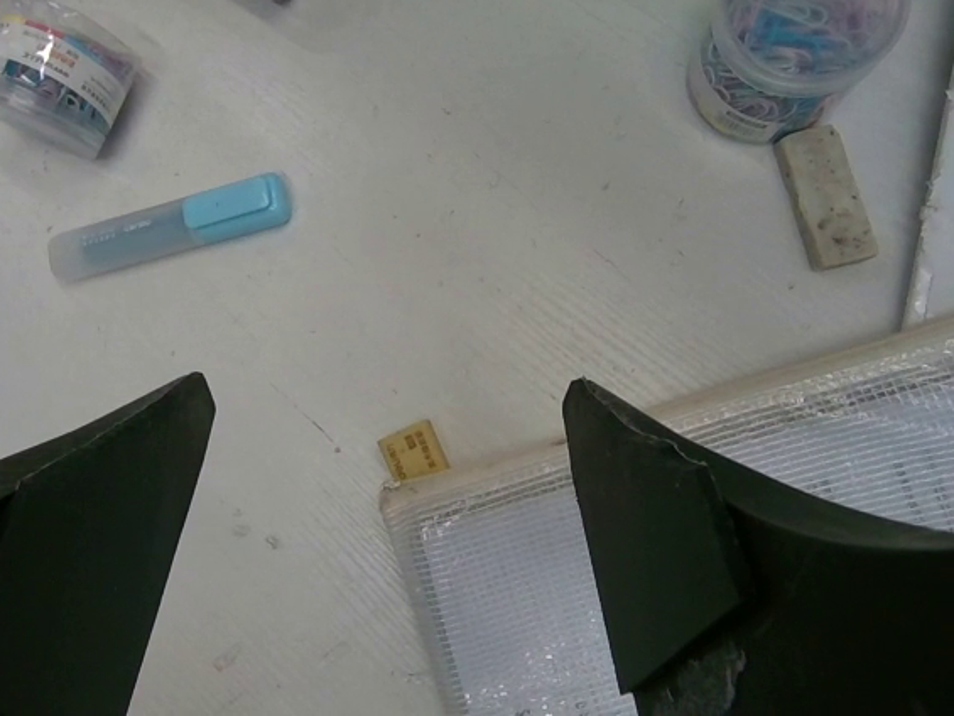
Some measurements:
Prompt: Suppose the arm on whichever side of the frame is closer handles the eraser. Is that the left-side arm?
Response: no

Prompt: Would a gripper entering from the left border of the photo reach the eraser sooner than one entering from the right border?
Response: no

